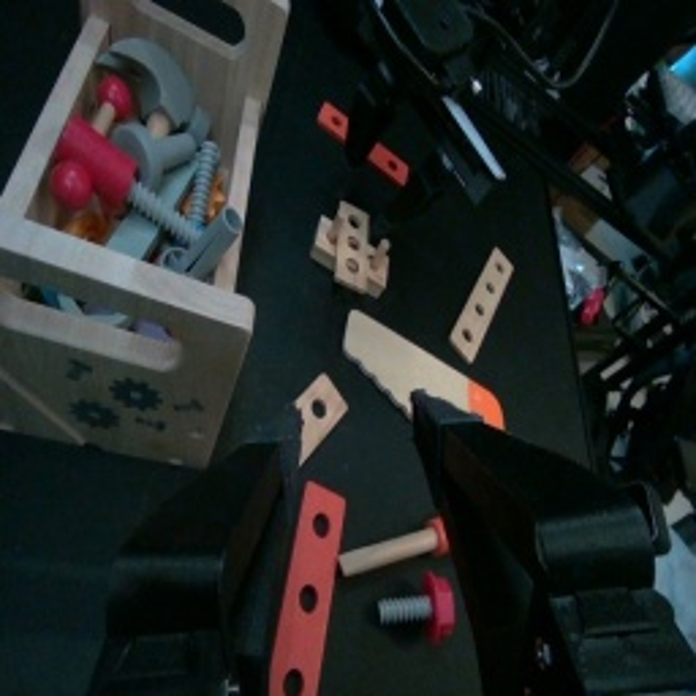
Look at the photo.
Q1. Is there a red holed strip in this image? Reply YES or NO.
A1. YES

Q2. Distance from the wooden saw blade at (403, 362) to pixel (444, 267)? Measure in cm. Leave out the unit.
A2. 11.9

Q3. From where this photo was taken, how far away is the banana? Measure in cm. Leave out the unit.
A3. not in the image

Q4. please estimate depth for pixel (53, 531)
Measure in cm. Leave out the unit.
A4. 22.0

